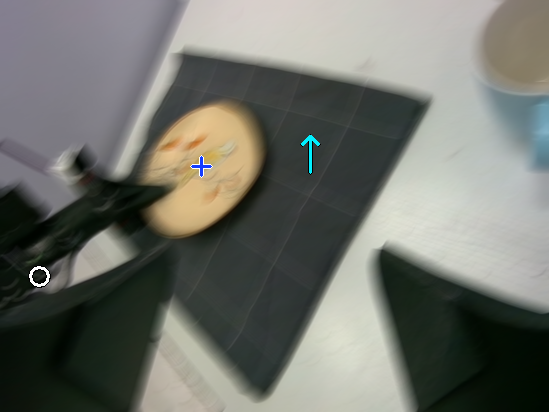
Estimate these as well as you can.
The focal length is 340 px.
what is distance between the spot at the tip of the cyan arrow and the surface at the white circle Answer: about 38.5 cm
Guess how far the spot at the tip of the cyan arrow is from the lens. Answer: about 41.0 cm
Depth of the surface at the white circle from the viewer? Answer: about 42.6 cm
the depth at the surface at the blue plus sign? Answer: about 49.0 cm
